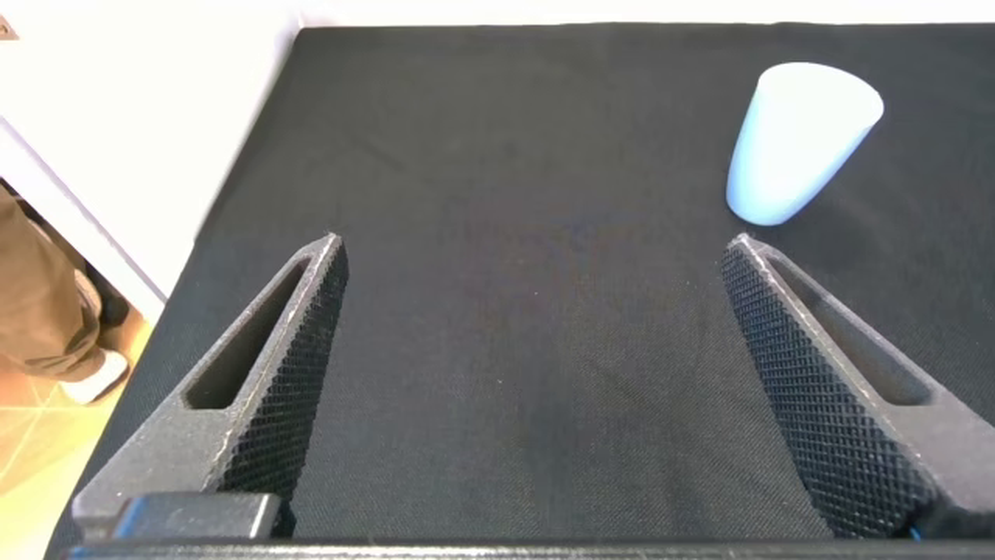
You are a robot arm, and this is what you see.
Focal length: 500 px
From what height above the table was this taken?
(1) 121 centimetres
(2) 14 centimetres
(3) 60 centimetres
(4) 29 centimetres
(4)
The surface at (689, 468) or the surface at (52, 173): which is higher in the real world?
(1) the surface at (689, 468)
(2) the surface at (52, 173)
(2)
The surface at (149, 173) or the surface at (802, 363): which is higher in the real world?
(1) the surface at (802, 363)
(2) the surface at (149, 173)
(1)
